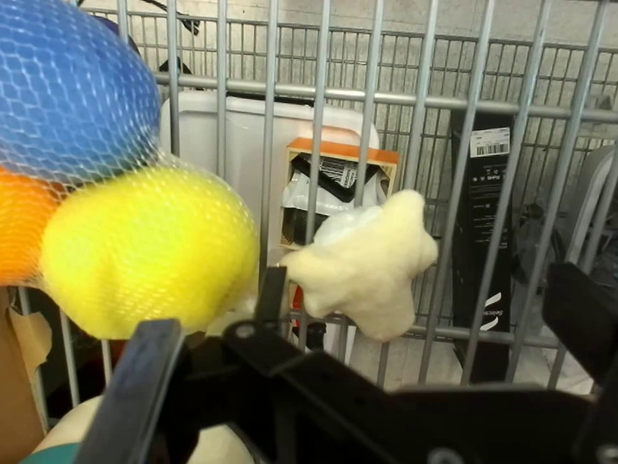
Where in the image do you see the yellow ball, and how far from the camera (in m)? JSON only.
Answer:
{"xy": [150, 251], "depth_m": 0.165}

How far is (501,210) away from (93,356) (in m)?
0.23

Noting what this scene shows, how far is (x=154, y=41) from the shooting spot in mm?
876

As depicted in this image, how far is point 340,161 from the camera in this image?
565 mm

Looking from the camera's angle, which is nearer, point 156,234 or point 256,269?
point 156,234

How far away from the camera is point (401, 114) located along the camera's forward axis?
33.26 inches

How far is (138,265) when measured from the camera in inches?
6.47

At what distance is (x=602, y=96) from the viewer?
710 millimetres

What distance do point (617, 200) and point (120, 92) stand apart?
2.262 ft

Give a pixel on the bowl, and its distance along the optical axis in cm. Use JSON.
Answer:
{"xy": [68, 426], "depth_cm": 22.4}

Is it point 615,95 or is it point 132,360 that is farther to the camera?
point 615,95

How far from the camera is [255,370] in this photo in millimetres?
101

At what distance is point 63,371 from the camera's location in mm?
268

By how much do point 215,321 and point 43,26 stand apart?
11.4cm

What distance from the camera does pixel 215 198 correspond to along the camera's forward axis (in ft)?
0.58

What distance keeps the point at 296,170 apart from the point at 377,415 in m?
0.52

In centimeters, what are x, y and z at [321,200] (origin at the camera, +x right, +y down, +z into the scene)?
(1.5, -3.9, 56.9)

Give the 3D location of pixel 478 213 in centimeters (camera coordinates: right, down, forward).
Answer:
(24.4, -2.6, 66.7)

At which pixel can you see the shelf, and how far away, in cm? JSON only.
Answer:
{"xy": [394, 99], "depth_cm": 18.9}

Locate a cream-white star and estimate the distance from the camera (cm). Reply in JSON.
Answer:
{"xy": [366, 265], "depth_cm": 17.7}

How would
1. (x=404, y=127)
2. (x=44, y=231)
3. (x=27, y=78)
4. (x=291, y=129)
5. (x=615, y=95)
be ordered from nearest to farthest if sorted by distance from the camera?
1. (x=27, y=78)
2. (x=44, y=231)
3. (x=291, y=129)
4. (x=615, y=95)
5. (x=404, y=127)
